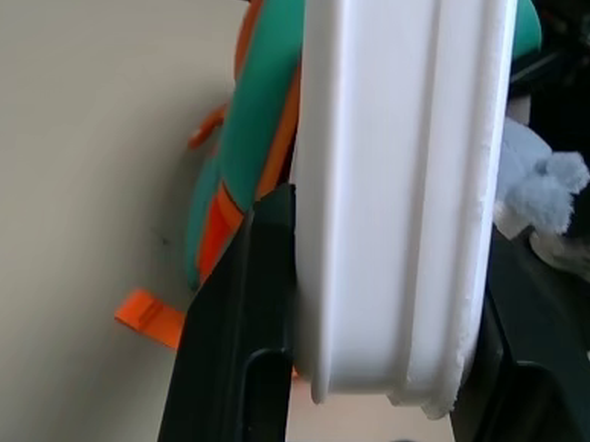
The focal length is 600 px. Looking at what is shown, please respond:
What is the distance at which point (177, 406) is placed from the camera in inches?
2.97

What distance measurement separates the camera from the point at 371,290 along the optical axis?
0.089 m

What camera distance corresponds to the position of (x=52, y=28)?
0.603 m

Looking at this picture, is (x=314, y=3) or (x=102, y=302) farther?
(x=102, y=302)

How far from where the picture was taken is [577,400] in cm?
7.8

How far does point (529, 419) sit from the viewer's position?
0.086 m

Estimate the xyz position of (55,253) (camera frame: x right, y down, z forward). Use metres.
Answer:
(-0.159, 0.021, 0.407)

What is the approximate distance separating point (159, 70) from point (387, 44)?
21.62 inches

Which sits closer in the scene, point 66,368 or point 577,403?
point 577,403

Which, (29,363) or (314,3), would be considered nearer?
(314,3)

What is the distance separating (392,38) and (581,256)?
171.8cm

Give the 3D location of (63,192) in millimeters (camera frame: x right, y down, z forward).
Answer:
(-170, -21, 447)

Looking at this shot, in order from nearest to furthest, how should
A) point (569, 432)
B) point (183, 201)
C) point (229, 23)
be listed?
1. point (569, 432)
2. point (183, 201)
3. point (229, 23)

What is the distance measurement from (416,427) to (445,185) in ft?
1.073

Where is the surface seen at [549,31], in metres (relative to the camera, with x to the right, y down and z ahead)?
(0.146, -0.109, 0.334)

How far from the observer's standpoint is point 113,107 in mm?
533

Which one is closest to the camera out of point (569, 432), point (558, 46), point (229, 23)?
point (569, 432)

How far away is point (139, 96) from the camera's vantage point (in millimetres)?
553

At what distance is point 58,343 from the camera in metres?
0.360

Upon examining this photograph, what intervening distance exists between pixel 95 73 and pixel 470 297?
54.1 centimetres

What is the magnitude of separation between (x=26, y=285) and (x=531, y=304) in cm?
35.4

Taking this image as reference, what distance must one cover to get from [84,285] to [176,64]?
0.964 ft

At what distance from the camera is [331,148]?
0.082 meters
